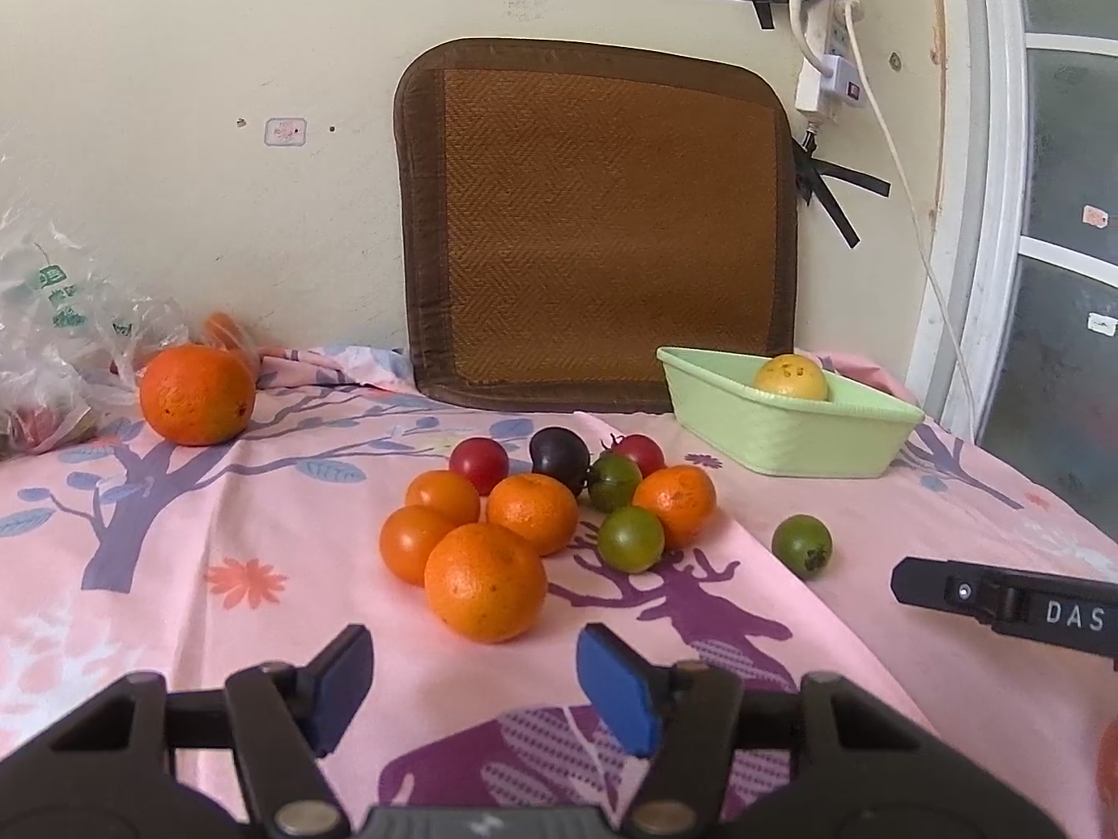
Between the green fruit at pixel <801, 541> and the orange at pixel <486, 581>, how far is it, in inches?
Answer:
Straight line: 5.7 inches.
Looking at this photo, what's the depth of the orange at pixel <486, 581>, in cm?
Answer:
It's 18.8 centimetres away.
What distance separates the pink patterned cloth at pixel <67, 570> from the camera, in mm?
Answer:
That's 209 millimetres.
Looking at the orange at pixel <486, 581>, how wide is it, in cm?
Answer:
Best guess: 4.1 centimetres.
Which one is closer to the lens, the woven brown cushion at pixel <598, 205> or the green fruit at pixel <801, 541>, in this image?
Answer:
It's the green fruit.
